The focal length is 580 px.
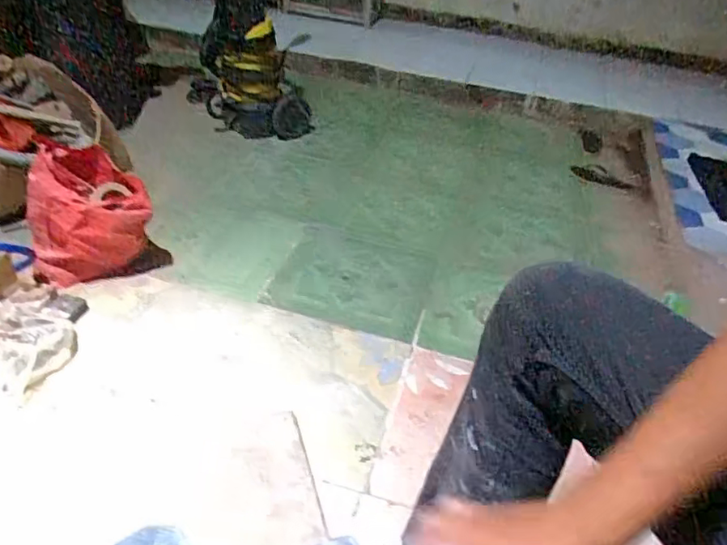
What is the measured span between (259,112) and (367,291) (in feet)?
3.271

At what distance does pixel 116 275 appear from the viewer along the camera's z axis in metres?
1.384

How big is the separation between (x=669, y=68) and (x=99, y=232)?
2097 millimetres

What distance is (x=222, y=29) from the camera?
5.878 ft

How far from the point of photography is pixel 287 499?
552 mm

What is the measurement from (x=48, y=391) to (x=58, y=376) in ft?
0.125

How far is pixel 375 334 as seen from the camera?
52.40 inches

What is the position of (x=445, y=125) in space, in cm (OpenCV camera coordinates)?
(29.5, -52.6, 209.1)

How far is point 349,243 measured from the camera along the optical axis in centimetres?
154.7

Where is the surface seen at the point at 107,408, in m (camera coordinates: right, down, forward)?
(-0.496, 0.263, 1.118)

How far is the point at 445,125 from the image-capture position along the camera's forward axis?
209.6 centimetres

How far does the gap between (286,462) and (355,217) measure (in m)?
1.130

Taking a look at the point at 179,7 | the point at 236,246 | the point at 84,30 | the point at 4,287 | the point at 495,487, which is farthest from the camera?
the point at 179,7

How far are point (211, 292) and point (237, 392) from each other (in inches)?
11.86

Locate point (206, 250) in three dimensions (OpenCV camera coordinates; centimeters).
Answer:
(-41.3, -5.7, 152.7)

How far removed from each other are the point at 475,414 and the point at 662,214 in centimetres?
151.6

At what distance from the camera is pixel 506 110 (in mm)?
2157

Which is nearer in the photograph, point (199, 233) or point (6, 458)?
point (6, 458)

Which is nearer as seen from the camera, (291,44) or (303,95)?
(303,95)

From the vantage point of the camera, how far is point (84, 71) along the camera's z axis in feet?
6.349

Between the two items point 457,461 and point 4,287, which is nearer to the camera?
point 457,461

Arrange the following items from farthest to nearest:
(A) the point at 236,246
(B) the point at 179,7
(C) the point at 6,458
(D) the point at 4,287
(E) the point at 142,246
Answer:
1. (B) the point at 179,7
2. (A) the point at 236,246
3. (E) the point at 142,246
4. (D) the point at 4,287
5. (C) the point at 6,458

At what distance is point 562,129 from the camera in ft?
7.344
